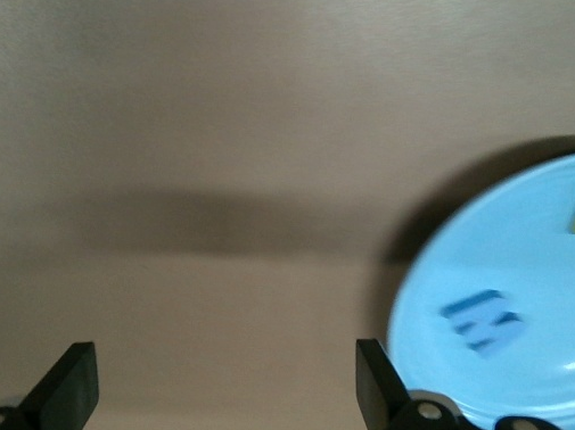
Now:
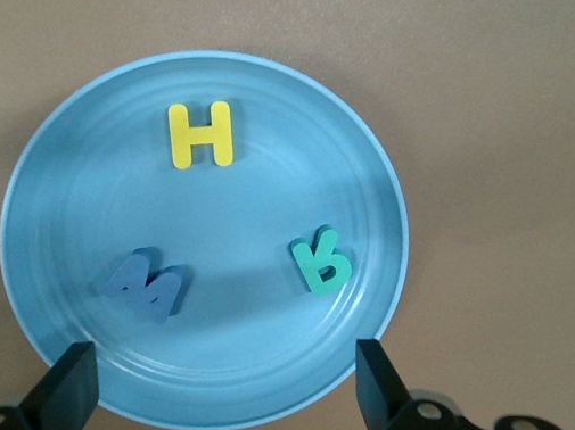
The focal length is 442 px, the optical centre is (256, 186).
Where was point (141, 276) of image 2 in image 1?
[489, 317]
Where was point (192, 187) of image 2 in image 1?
[571, 253]
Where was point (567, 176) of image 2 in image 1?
out of view
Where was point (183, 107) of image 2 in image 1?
out of view
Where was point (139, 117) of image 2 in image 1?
[568, 183]
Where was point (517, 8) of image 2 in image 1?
out of view
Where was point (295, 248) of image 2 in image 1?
out of view
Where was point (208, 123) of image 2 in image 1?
out of view
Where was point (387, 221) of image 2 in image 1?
out of view
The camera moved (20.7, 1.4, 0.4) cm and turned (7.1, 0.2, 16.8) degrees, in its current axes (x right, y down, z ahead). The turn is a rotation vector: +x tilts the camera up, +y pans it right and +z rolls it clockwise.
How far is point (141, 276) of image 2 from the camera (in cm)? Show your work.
Same point in image 1: (489, 317)
Lens distortion: small
Corrected for the turn = (489, 317) rotated by (-7.1, -0.2, -16.8) degrees = (532, 301)
Parallax in x = 532 − 141 = 391 px
Pixels from centre = 532 − 256 = 276 px
Depth = (focal length × move right − pixels from centre × move ahead) ÷ parallax = (442 × 20.7 − 276 × 0.4) ÷ 391 = (9149.4 − 110.4) ÷ 391 = 9039 ÷ 391 = 23.1 cm
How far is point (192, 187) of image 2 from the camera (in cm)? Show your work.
Same point in image 1: (571, 253)
Lens distortion: small
Corrected for the turn = (571, 253) rotated by (-7.1, -0.2, -16.8) degrees = (587, 213)
Parallax in x = 587 − 192 = 395 px
Pixels from centre = 587 − 256 = 331 px
Depth = (focal length × move right − pixels from centre × move ahead) ÷ parallax = (442 × 20.7 − 331 × 0.4) ÷ 395 = (9149.4 − 132.4) ÷ 395 = 9017 ÷ 395 = 22.8 cm
